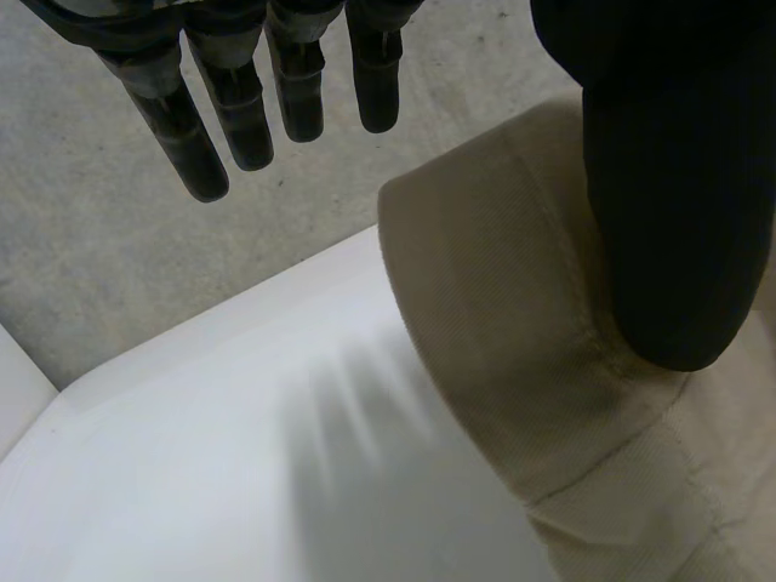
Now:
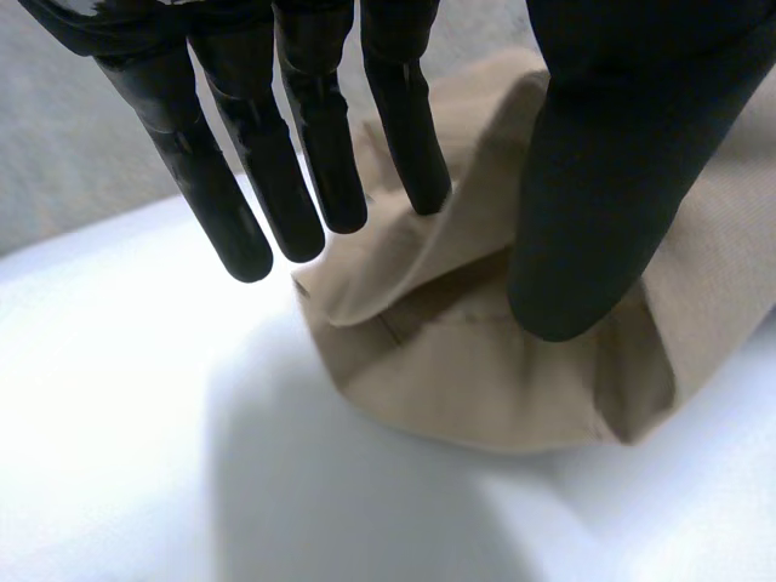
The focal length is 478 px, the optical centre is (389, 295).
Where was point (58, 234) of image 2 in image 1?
[128, 348]
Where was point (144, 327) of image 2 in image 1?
[230, 486]
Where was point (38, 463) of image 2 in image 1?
out of view
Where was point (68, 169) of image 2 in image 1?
[133, 282]
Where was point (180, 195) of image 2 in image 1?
[243, 293]
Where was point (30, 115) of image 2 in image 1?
[95, 236]
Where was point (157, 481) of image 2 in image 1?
out of view
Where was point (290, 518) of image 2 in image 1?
out of view
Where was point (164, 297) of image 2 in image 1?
[246, 437]
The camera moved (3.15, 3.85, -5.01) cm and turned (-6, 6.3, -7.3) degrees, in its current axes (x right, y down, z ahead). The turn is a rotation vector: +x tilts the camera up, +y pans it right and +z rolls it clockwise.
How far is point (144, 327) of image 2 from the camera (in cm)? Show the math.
Match in image 1: (230, 486)
Lens distortion: small
Corrected for the turn = (230, 486) rotated by (6, -6.3, 7.3) degrees = (155, 412)
Disparity in y = 412 - 327 = 85 px
Pixels from centre = 412 - 295 = 117 px
Depth = (focal length · move down - pixels from centre · move ahead) / disparity = (478 · 3.85 - 117 · (-5.01)) / 85 = (1840.3 - (-586.17)) / 85 = 2426.47 / 85 = 28.5 cm
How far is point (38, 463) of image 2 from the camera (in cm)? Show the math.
Match in image 1: out of view, so can't triangulate
Depth ≈ 19.7 cm
